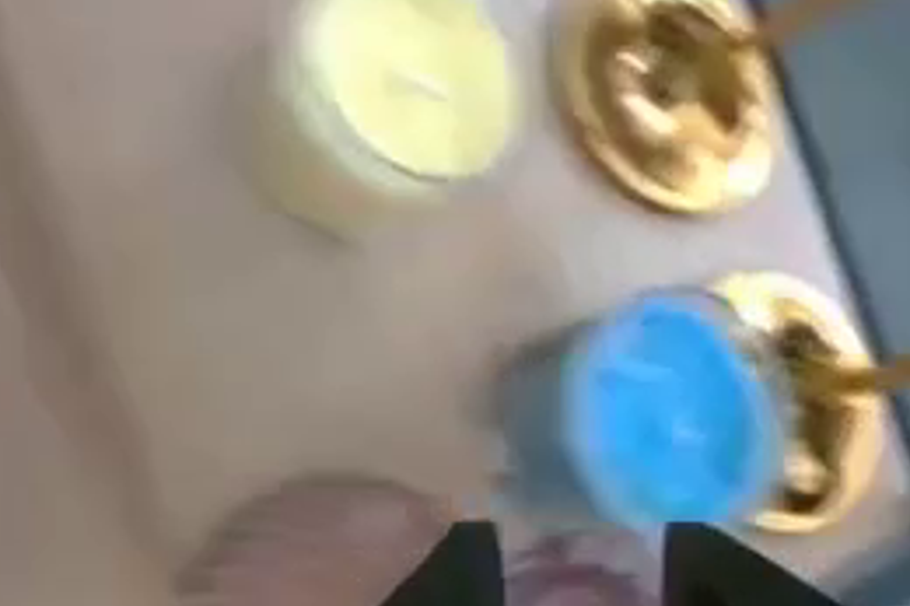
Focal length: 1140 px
Prompt: Can you measure the small blue candle near (x=638, y=408) to the yellow candle near (x=400, y=68)? [cm]
Response: 8.2

Prompt: narrower than 4 cm, the small blue candle near (x=638, y=408)?
Response: Nope.

